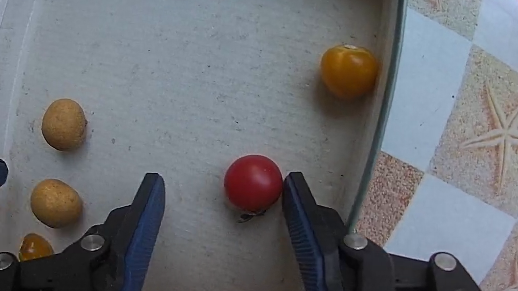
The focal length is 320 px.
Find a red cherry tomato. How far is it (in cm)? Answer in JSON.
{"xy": [254, 177], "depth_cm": 11.7}
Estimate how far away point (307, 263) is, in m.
0.077
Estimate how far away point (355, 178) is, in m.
0.102
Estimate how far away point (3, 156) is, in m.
0.179
